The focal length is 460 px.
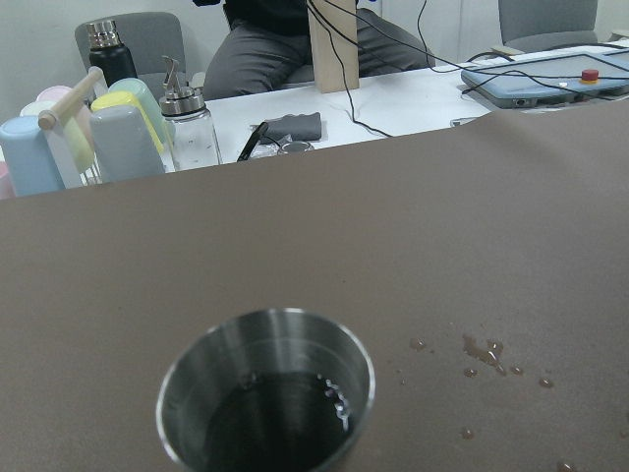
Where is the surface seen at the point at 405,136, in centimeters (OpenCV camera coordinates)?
(10.2, -11.6, 51.9)

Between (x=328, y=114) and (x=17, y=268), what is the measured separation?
0.697 metres

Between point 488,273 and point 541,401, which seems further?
point 488,273

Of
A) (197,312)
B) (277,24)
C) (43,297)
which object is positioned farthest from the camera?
(277,24)

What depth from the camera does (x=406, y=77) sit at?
1.125 meters

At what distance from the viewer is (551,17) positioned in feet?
6.259

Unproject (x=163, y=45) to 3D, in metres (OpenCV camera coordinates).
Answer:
(-0.658, -0.839, 1.986)

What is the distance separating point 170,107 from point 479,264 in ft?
1.253

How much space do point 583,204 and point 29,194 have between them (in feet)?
1.858

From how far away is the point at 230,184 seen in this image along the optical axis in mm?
459

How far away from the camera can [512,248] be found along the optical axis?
1.058 ft

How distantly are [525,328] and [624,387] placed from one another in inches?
2.11

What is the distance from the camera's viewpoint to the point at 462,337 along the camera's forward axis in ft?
0.844

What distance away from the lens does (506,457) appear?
19.7 cm

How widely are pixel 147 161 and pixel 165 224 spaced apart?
0.551 ft

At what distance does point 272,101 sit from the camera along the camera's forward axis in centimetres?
105.8

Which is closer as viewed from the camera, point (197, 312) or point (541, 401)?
point (541, 401)

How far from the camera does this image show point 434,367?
24.2 cm

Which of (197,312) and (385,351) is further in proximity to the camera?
(197,312)

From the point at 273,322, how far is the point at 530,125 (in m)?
0.480

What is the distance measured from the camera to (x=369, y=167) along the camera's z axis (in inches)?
18.12

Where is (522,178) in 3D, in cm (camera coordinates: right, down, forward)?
(18.5, -5.4, 40.7)

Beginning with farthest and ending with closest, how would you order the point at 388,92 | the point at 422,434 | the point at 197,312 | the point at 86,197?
the point at 388,92, the point at 86,197, the point at 197,312, the point at 422,434
